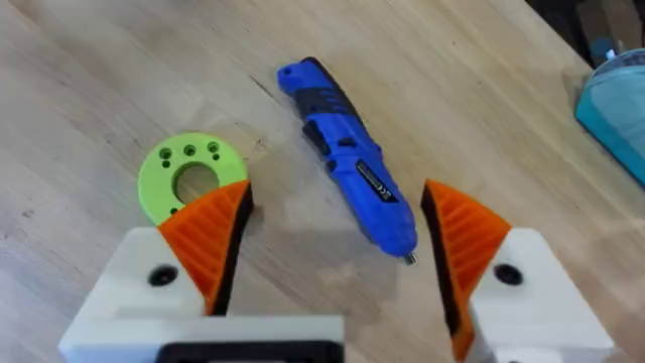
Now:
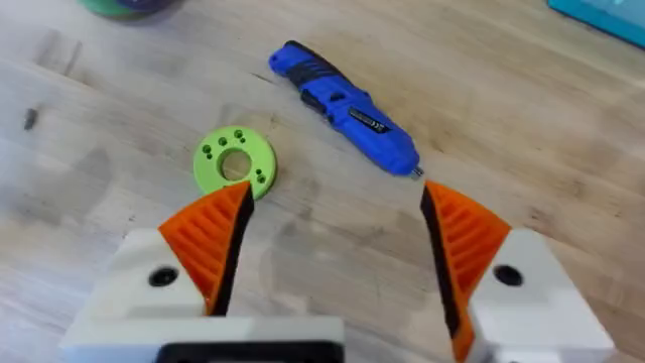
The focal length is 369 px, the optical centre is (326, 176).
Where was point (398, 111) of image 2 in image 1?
[403, 176]
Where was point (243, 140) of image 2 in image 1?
[216, 157]
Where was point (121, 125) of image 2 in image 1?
[58, 84]
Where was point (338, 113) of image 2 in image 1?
[342, 162]
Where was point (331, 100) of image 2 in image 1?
[339, 143]
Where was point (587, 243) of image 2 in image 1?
out of view
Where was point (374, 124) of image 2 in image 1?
[381, 189]
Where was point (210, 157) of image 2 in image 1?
[166, 165]
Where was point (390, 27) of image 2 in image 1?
[419, 81]
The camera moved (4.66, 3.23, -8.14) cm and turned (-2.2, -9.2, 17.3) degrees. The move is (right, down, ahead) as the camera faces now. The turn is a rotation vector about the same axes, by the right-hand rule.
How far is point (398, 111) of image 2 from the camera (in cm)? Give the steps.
Match in image 1: (403, 176)
Lens distortion: small
With the camera's turn undone = (403, 176) rotated by (2.2, 9.2, -17.3) degrees = (461, 128)
Disparity in x = 461 − 398 = 63 px
Pixels from centre = 461 − 326 = 135 px
Depth = (focal length × move right − pixels from centre × move ahead) ÷ disparity = (369 × 4.66 − 135 × (-8.14)) ÷ 63 = (1719.54 − (-1098.9)) ÷ 63 = 2818.44 ÷ 63 = 44.7 cm
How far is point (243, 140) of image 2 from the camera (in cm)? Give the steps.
Match in image 1: (216, 157)
Lens distortion: small
With the camera's turn undone = (216, 157) rotated by (2.2, 9.2, -17.3) degrees = (274, 168)
Disparity in x = 274 − 243 = 31 px
Pixels from centre = 274 − 326 = -52 px
Depth = (focal length × move right − pixels from centre × move ahead) ÷ disparity = (369 × 4.66 − (-52) × (-8.14)) ÷ 31 = (1719.54 − 423.28) ÷ 31 = 1296.26 ÷ 31 = 41.8 cm
